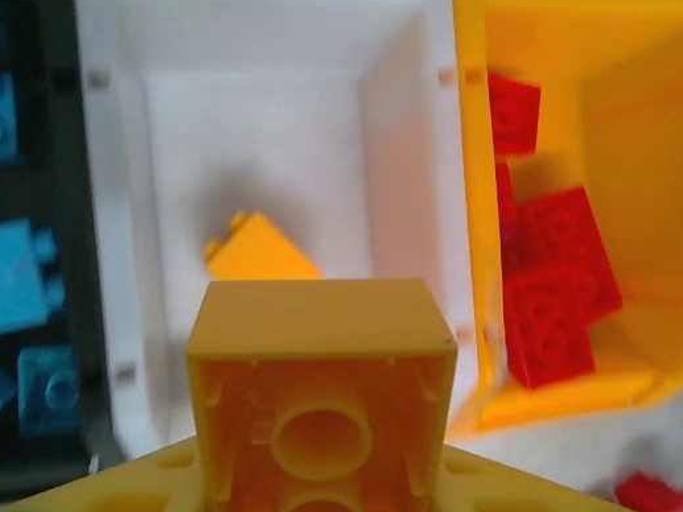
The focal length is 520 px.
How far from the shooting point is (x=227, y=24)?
0.180 metres

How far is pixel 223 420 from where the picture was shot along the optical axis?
71mm

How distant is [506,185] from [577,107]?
0.074 m

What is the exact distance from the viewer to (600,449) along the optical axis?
284mm

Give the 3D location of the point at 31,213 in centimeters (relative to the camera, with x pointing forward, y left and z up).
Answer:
(21.5, 13.2, 1.8)

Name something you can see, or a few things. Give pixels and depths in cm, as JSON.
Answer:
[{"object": "yellow brick", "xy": [324, 403], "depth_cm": 7.0}]

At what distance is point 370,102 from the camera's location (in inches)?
9.27

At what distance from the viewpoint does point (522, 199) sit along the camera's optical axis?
0.270 meters

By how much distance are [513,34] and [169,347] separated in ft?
0.637

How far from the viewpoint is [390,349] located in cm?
6.8

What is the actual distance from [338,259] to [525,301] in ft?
0.277

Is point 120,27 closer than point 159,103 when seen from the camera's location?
Yes

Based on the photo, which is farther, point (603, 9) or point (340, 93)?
point (340, 93)

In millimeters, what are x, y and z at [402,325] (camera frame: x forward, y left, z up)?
(74, -9, -10)

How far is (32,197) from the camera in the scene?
215 mm

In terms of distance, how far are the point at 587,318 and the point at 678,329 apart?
37mm

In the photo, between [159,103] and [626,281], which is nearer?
[159,103]

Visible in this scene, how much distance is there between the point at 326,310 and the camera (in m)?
0.077
